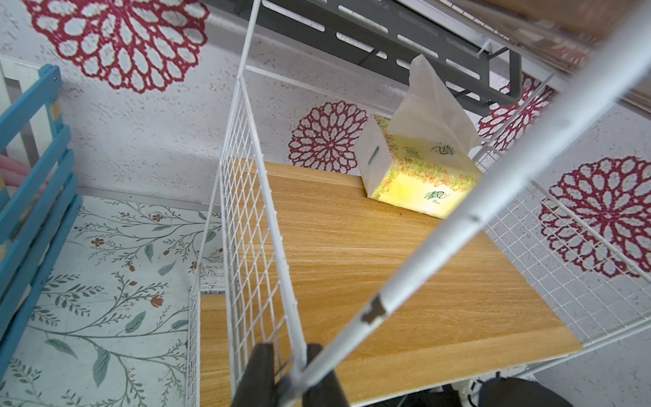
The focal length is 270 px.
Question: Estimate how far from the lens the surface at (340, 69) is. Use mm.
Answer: approximately 440 mm

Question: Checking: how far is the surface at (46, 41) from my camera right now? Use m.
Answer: approximately 0.293 m

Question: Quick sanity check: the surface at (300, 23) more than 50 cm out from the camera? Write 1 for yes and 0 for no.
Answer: 0

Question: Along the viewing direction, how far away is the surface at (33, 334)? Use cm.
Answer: approximately 26.6 cm

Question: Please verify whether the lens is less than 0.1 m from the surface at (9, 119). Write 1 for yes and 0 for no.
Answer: 0

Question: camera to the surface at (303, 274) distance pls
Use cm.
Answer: approximately 17.5 cm

